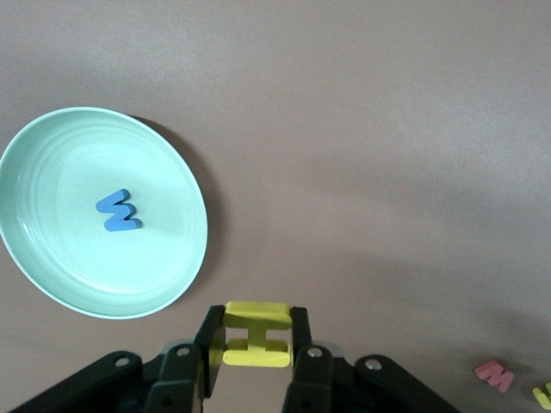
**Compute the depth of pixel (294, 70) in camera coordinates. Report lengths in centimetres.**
29.1 cm

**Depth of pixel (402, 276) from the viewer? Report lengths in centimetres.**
33.1 cm

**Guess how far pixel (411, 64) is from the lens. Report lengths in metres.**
0.283 m

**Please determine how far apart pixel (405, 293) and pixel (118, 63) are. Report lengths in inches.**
13.8 in

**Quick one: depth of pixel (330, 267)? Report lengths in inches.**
13.1 in

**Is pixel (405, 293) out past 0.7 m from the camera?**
no

